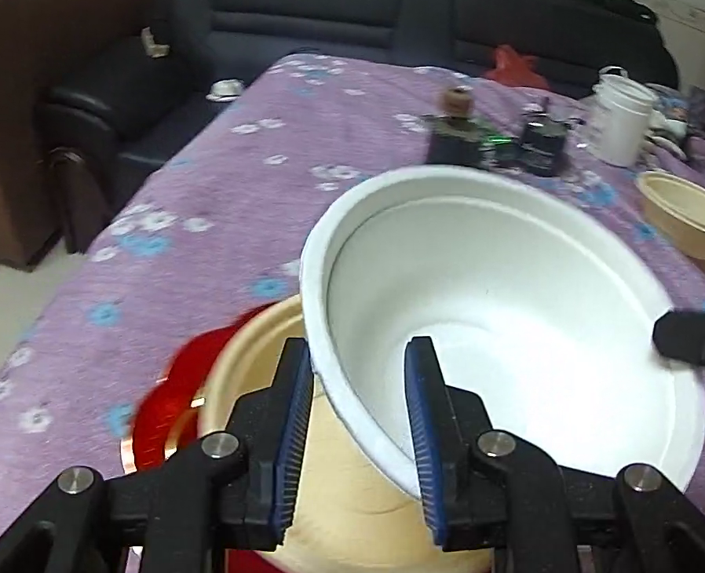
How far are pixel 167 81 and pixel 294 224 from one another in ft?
3.90

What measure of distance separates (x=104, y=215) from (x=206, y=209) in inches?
42.97

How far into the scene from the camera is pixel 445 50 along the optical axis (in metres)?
1.37

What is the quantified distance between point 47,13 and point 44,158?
43.8 centimetres

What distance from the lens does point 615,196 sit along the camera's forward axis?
1.575 feet

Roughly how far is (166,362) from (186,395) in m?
0.06

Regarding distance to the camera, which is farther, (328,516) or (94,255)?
(94,255)

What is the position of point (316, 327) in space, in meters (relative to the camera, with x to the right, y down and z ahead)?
(-0.009, 0.011, 0.124)

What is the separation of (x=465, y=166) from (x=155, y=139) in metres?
1.01

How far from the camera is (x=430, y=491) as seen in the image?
7.8 centimetres

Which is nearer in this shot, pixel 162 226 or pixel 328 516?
pixel 328 516

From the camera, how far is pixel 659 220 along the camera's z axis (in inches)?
16.89

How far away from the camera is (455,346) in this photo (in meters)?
0.18

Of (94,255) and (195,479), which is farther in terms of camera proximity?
(94,255)

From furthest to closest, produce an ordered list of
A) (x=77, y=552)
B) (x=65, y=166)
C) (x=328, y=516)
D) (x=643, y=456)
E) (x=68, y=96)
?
(x=65, y=166) → (x=68, y=96) → (x=328, y=516) → (x=643, y=456) → (x=77, y=552)

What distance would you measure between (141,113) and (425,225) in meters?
1.27

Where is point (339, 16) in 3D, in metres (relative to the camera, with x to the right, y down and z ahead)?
(-0.045, -0.866, 1.381)

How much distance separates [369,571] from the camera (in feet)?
0.48

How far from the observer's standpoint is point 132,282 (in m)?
0.32

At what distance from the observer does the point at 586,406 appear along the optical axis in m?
0.17

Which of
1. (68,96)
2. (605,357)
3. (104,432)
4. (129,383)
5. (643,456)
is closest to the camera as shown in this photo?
(643,456)

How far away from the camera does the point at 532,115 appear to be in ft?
1.69

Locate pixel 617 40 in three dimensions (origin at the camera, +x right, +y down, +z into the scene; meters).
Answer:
(0.923, -0.823, 1.325)
